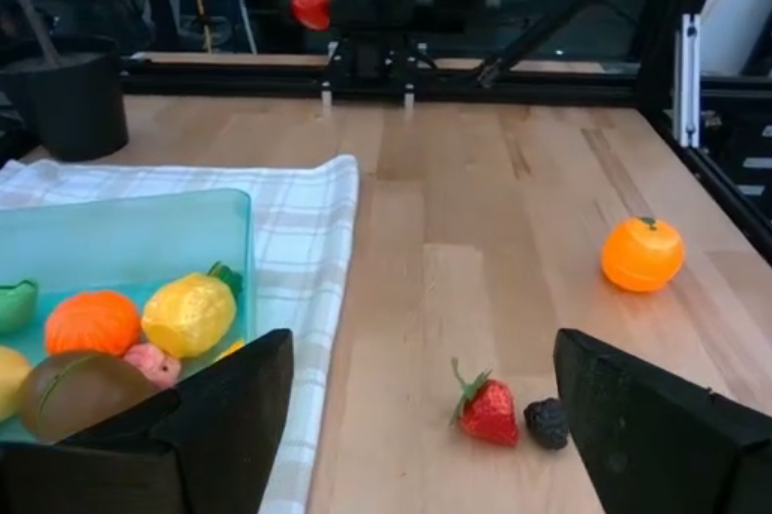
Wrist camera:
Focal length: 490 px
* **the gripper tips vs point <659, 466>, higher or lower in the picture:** higher
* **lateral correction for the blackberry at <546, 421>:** right
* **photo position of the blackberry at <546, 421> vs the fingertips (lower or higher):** lower
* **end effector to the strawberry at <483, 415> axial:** 0.12 m
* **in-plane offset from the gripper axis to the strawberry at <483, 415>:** right 0.04 m, down 0.11 m
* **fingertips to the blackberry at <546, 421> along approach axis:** 0.12 m
